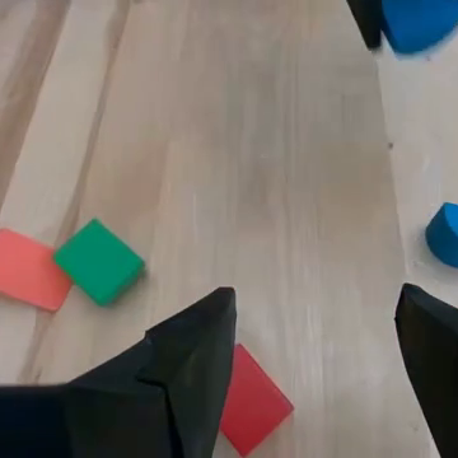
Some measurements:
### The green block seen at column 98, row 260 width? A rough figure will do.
around 4 cm

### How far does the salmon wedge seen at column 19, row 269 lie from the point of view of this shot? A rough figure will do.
around 21 cm

